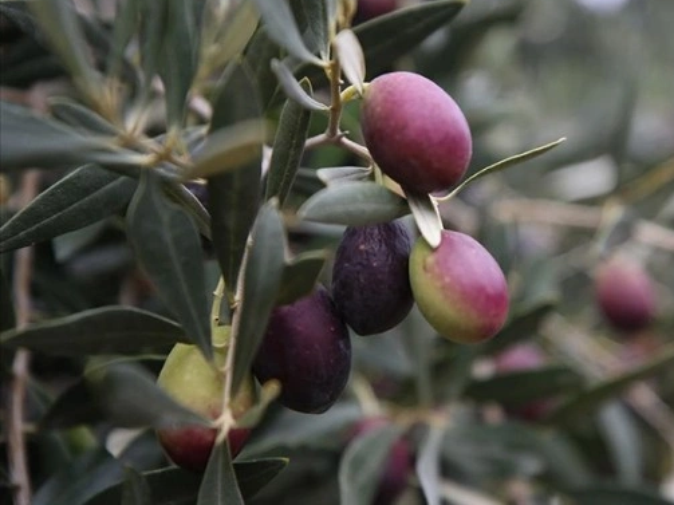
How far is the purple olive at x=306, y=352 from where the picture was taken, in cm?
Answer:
25.1
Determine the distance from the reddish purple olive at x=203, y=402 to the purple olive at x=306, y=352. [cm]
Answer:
1.8
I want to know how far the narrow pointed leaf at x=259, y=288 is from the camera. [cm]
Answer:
23.6
